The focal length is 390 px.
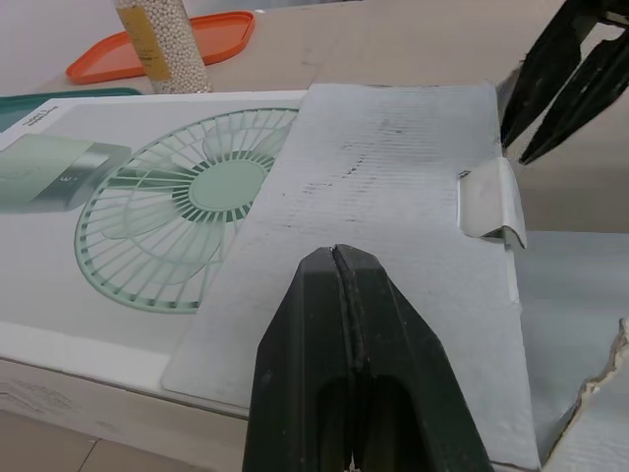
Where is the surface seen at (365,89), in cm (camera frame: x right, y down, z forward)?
(2.2, -6.5, 17.5)

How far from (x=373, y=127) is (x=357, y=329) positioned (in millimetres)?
107

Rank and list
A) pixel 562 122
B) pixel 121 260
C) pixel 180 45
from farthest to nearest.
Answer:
1. pixel 180 45
2. pixel 562 122
3. pixel 121 260

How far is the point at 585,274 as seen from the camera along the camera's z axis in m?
0.185

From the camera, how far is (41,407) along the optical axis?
0.135 metres

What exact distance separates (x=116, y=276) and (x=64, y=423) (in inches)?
2.82

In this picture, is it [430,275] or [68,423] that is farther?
[68,423]

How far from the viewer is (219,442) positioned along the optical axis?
105mm

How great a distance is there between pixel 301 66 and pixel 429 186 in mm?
334

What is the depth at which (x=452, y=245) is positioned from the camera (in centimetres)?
10.8

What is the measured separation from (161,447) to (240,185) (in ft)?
0.311

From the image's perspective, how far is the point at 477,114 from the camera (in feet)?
0.496

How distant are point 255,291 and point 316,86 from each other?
0.118 meters

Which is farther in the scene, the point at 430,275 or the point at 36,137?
the point at 36,137

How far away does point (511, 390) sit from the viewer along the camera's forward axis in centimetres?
7.9

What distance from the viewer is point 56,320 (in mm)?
108

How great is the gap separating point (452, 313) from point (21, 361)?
0.369ft

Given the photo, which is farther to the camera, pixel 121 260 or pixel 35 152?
pixel 35 152

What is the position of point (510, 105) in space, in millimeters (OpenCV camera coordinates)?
(85, -56, 168)

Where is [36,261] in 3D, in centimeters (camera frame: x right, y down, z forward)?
(-9.3, 0.9, 12.7)

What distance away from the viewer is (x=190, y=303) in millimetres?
105

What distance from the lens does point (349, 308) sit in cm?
7.2

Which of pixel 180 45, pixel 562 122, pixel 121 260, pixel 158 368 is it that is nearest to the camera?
pixel 158 368
